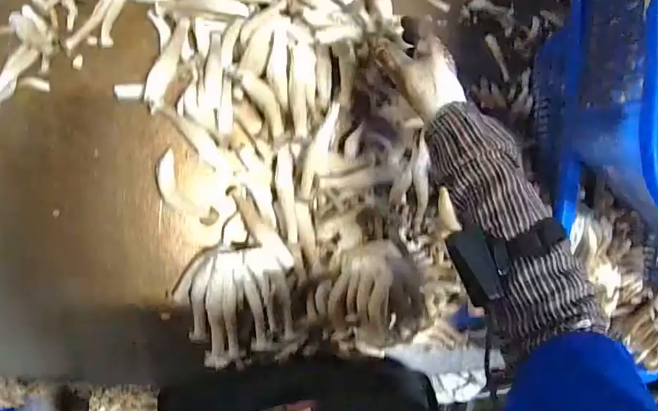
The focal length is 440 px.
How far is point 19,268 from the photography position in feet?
1.480

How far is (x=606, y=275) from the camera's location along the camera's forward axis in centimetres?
59.5

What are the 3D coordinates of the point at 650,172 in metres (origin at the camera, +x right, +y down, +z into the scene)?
(0.296, -0.038, 0.324)

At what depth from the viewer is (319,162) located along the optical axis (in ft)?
1.782

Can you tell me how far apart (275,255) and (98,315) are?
0.791ft

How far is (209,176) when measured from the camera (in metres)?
0.522

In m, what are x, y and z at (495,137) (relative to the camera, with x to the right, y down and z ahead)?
(0.162, -0.067, 0.403)

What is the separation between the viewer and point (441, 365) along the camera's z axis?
101.0 cm

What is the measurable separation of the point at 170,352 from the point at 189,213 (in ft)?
0.593

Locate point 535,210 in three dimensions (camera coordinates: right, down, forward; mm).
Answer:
(196, 0, 386)

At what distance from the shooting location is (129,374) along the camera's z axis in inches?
20.03

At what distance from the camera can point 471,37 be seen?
0.644 metres

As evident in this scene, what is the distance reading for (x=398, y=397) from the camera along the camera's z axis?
1.571 feet

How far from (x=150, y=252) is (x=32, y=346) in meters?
0.212

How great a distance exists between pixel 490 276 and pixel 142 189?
400mm

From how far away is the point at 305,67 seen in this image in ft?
1.716

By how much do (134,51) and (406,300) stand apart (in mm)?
469
